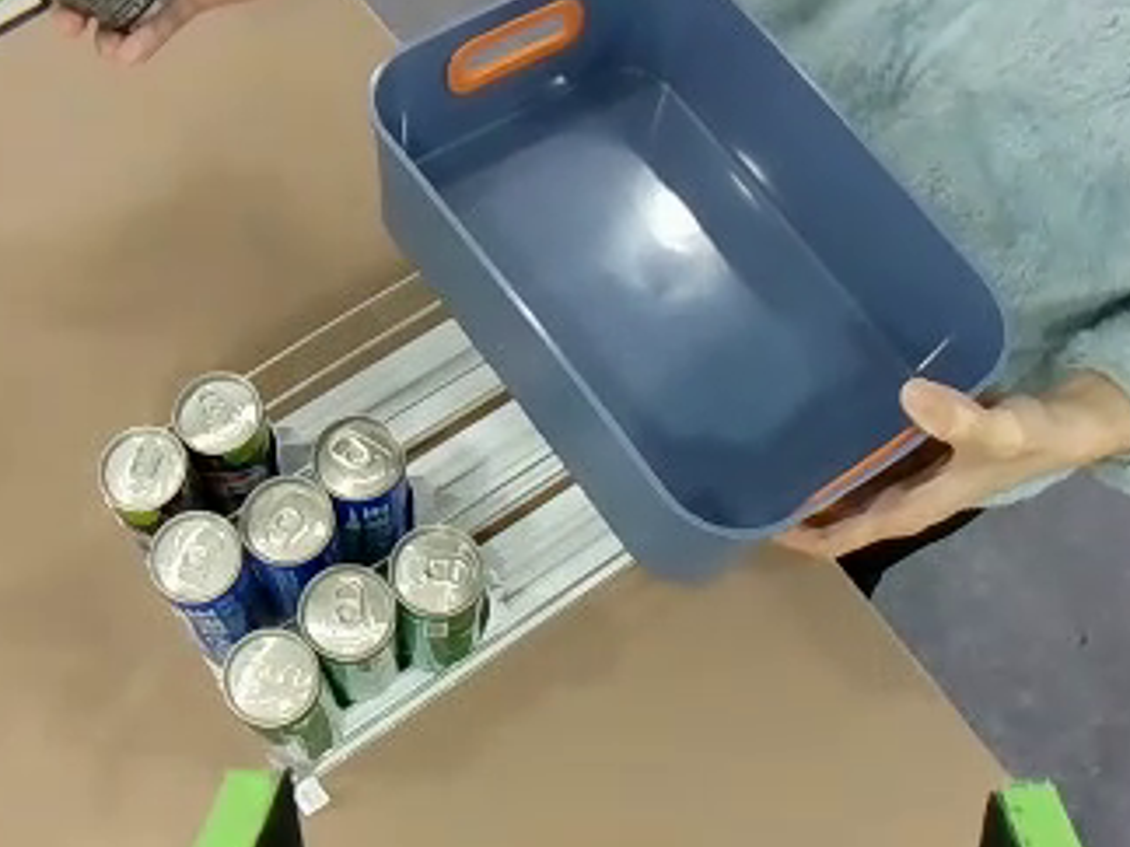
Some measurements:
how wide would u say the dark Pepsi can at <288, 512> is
Approx. 47mm
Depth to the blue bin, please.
Approx. 656mm
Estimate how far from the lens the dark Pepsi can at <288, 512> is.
Approx. 661mm
